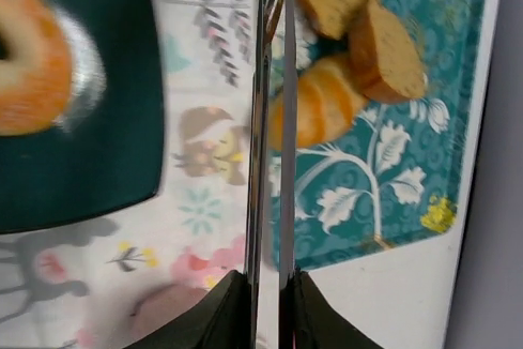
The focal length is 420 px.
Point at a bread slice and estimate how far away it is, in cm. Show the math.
Position in the image: (388, 69)
Edge pixels: (375, 1), (394, 103)
Size in the image = sqrt((394 - 375)^2 + (103 - 1)^2) = 104 px
Real size: about 8.1 cm
Depth = focal length * real size / size in the image = 420 * 8.1 / 104 = 32.7 cm
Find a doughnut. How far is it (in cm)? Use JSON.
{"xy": [13, 95], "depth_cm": 22.1}
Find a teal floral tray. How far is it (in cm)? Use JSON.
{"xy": [377, 190], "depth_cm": 44.3}
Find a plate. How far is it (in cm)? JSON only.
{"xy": [89, 167], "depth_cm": 27.3}
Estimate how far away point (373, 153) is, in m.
0.425
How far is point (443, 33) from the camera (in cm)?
43.4
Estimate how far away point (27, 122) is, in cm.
23.1
